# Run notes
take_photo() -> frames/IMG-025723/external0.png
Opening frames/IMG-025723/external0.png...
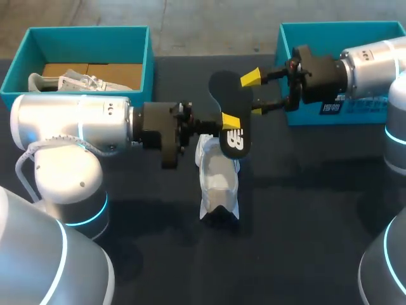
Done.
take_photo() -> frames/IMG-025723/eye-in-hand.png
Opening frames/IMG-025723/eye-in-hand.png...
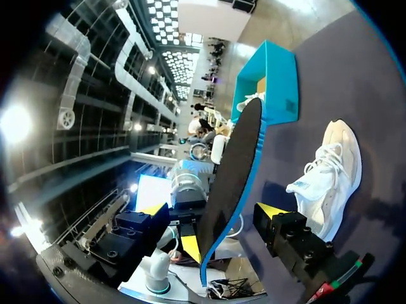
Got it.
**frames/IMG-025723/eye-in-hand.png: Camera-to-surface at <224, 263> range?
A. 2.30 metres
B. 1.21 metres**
A.

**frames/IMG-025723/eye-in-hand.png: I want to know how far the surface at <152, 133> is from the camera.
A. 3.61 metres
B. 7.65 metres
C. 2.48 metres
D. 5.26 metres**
B.

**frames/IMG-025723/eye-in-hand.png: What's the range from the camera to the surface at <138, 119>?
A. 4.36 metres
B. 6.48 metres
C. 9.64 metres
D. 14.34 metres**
B.

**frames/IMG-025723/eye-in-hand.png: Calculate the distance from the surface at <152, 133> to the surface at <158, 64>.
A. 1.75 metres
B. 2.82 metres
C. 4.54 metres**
C.

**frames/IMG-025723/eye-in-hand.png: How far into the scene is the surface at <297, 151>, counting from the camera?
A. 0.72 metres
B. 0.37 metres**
B.

